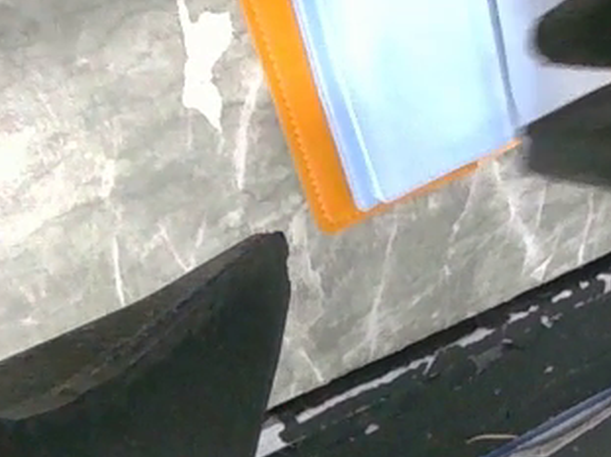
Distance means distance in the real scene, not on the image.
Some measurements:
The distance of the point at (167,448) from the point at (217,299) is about 2.2 cm.
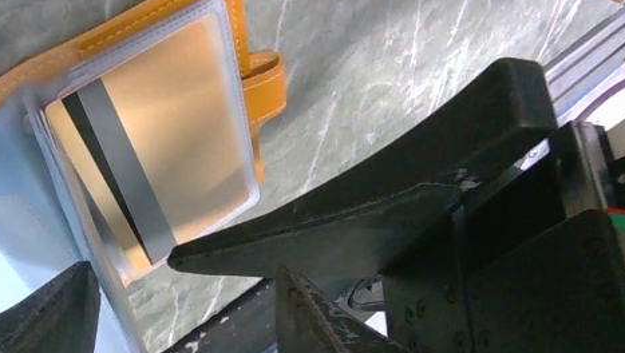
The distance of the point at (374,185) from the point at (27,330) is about 10.4 cm.
